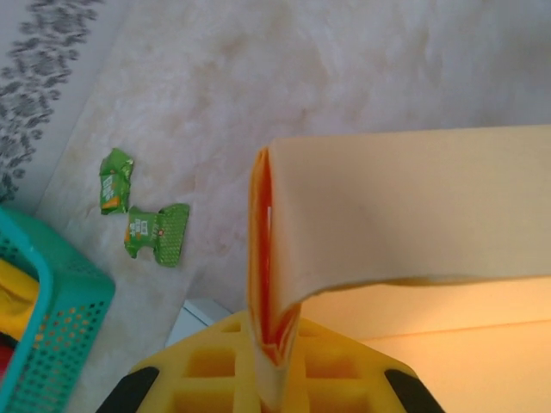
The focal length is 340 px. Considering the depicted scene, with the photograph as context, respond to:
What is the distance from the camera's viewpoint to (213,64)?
1.272 ft

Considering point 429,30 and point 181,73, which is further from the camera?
point 181,73

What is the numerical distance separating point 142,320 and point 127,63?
34.0 centimetres

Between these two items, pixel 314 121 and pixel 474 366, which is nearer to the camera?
pixel 474 366

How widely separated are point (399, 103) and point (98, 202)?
1.231 ft

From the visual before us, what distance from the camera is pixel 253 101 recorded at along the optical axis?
1.154ft

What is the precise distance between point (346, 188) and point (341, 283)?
0.061ft

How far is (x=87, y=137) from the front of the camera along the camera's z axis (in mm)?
475

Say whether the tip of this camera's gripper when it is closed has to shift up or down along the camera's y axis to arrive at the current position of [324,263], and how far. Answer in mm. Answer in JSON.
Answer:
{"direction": "up", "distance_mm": 26}

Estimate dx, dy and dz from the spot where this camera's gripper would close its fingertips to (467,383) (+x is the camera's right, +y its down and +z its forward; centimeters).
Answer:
(7.7, 3.4, 3.8)

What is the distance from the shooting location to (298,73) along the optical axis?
333mm

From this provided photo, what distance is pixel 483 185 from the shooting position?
0.06 metres

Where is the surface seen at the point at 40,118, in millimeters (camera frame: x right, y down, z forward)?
(-312, -124, 455)

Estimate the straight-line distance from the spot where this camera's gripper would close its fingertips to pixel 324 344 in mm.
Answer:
24

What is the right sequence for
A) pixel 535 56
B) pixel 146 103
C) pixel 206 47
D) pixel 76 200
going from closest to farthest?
pixel 535 56 → pixel 206 47 → pixel 146 103 → pixel 76 200

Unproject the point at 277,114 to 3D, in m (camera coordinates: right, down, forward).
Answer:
(0.008, -0.095, 0.336)

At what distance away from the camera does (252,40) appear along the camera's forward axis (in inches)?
14.43

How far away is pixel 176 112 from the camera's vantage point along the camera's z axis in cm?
40.2

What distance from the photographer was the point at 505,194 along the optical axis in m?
0.06

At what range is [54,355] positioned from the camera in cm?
34.1

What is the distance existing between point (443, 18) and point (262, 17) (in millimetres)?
184

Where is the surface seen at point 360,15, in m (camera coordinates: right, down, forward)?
(0.084, -0.180, 0.312)

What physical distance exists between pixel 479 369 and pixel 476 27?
0.848 feet

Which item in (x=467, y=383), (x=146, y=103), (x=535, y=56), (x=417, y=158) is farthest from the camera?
(x=146, y=103)

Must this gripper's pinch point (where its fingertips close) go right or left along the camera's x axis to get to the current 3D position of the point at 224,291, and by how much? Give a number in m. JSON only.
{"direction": "left", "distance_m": 0.045}

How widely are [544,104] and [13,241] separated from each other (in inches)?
18.25

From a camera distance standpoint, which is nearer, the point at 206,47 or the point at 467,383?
the point at 467,383
